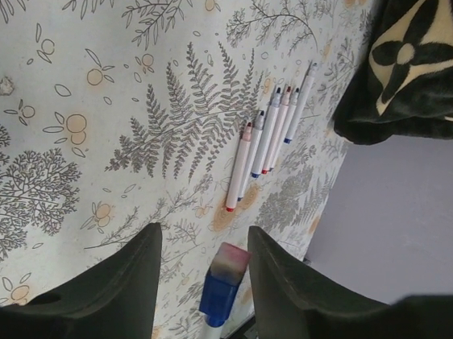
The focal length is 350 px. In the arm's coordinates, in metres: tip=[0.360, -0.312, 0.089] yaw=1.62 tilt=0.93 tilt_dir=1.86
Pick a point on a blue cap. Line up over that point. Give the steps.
Blue cap: pixel (220, 291)
Where the gripper would land: (91, 165)
Error right in the picture ~ -0.023 m, after correcting for the viewing angle (in raw pixels, the point is right of the landing spot)
Error up in the picture ~ 0.002 m
Picture right, in the arm's axes = (cos(yaw), sin(yaw)) = (cos(1.62), sin(1.62)) = (-0.049, 0.999)
Picture up, in the arm's axes = (-sin(yaw), cos(yaw)) = (-0.999, -0.049)
Move = error right * picture right + error up * picture up = -0.023 * (-0.049, 0.999) + 0.002 * (-0.999, -0.049) = (-0.001, -0.023) m
Goal = tip + move = (0.360, -0.312) + (-0.001, -0.023) = (0.359, -0.335) m
Length of the move = sqrt((-0.001)**2 + (-0.023)**2) = 0.023 m
Lined up to begin with (within 0.02 m)? 0.023 >= 0.02, so no
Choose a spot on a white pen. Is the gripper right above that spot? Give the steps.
White pen: pixel (308, 82)
Where the gripper would land: (91, 165)
Error right in the picture ~ 0.249 m
Error up in the picture ~ -0.030 m, after correcting for the viewing angle (in raw pixels, the point is above the landing spot)
Picture right, in the arm's axes = (cos(yaw), sin(yaw)) = (cos(1.62), sin(1.62)) = (-0.049, 0.999)
Picture up, in the arm's axes = (-sin(yaw), cos(yaw)) = (-0.999, -0.049)
Move = error right * picture right + error up * picture up = 0.249 * (-0.049, 0.999) + (-0.030) * (-0.999, -0.049) = (0.018, 0.250) m
Goal = tip + move = (0.360, -0.312) + (0.018, 0.250) = (0.378, -0.062) m
Length of the move = sqrt(0.018**2 + 0.250**2) = 0.251 m
Lined up (within 0.02 m)? 0.251 >= 0.02, so no
